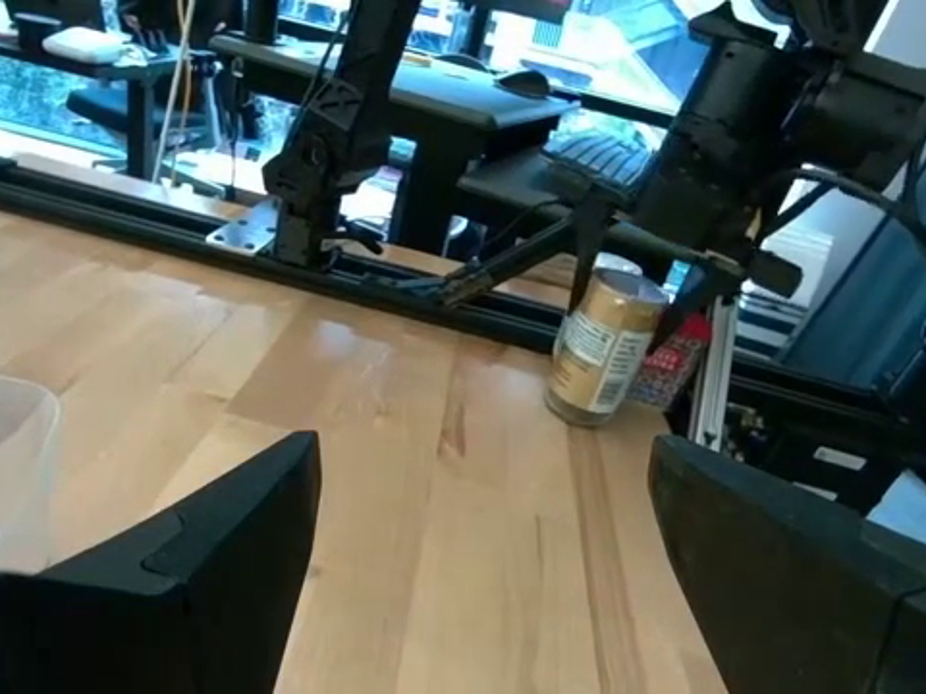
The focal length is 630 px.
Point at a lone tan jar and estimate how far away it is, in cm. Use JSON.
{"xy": [610, 346], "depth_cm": 45.6}
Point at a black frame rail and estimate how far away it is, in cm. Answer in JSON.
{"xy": [367, 280], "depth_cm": 58.0}
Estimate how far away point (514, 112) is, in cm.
90.2
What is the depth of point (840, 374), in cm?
256.0
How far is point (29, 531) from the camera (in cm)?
29.5
